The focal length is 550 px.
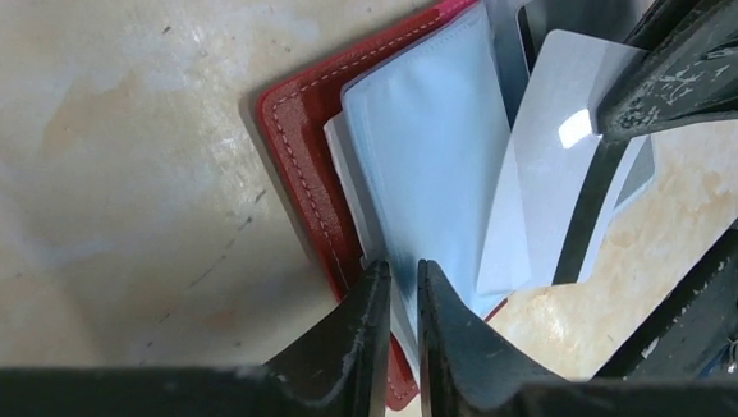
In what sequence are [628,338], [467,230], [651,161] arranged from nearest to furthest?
[467,230], [651,161], [628,338]

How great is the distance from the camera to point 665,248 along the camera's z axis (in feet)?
0.92

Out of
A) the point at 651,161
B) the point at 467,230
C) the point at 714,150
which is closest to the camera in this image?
the point at 467,230

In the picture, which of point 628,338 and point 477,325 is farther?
point 628,338

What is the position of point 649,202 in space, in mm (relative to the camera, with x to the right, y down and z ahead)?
(135, -3, 258)

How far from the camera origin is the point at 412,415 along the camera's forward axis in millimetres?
178

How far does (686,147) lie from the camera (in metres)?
0.27

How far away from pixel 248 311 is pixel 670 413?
11.4 cm

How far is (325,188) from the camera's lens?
0.448ft

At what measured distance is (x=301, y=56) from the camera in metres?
0.13

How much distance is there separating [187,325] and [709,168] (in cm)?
29.3

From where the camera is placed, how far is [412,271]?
0.496 feet

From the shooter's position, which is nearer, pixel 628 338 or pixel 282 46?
pixel 282 46

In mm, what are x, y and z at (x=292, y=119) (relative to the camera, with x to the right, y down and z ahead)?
(-18, -21, 129)

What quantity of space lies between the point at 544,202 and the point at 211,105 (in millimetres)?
109

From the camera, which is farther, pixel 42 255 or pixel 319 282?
pixel 319 282

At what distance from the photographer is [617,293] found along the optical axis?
253 mm

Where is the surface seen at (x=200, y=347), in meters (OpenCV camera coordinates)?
(-0.038, 0.032, 0.128)

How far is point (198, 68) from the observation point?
0.12 metres

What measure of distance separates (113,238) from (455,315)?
69 mm

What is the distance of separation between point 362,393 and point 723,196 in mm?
321

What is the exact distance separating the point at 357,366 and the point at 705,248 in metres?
0.31

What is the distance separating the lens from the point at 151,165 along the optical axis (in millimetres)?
115
